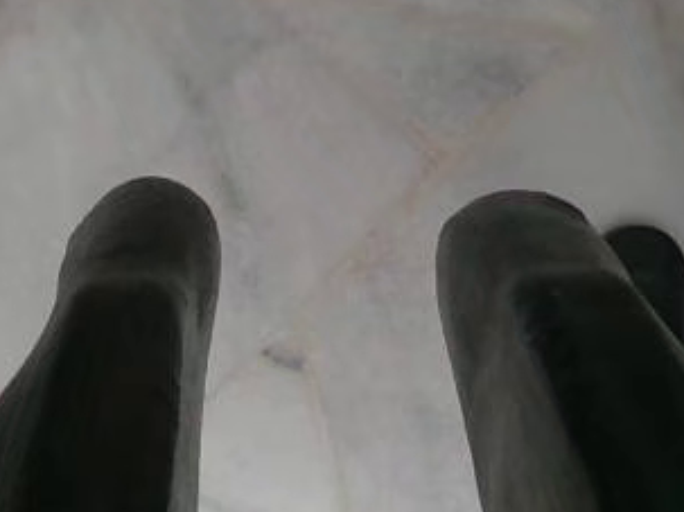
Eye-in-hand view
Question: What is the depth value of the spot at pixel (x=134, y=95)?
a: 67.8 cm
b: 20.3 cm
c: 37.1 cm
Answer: a: 67.8 cm

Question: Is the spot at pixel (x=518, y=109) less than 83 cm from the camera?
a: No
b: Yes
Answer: b: Yes

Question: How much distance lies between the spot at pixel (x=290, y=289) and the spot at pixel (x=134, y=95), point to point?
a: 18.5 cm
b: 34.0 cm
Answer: a: 18.5 cm

